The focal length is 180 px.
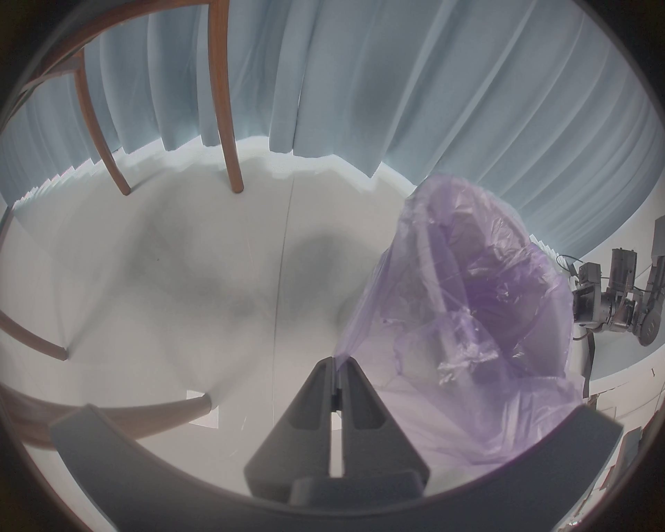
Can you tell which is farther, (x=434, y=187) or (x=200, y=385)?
(x=200, y=385)

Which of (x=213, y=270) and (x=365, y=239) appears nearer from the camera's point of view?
(x=213, y=270)

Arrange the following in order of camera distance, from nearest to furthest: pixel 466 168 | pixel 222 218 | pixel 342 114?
pixel 222 218
pixel 342 114
pixel 466 168

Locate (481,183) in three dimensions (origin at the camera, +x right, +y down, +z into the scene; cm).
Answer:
(60.4, -33.4, 55.4)

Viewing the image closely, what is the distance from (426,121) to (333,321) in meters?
0.567

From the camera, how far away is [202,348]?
0.733ft

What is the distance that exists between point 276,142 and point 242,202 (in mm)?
183

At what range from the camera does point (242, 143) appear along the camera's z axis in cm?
43.5

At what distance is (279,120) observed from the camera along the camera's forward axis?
339 millimetres

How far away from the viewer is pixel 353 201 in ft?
1.482

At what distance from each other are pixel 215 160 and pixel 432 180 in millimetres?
556

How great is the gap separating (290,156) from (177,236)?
38.4 cm

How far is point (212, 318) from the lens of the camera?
249 mm

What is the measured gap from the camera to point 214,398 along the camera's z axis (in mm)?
196

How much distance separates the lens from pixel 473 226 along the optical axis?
14.9cm

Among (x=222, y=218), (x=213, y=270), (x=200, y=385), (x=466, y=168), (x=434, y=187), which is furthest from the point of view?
(x=466, y=168)

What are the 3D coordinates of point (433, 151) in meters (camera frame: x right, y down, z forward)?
(0.293, -0.332, 0.424)

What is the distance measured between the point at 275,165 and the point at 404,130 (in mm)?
396

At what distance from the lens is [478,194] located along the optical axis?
133 millimetres

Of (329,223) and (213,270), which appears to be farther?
(329,223)

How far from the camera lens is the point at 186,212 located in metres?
0.317

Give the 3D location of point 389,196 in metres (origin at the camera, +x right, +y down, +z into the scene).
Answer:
(0.170, -0.207, 0.503)

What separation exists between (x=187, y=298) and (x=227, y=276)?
3.13 inches
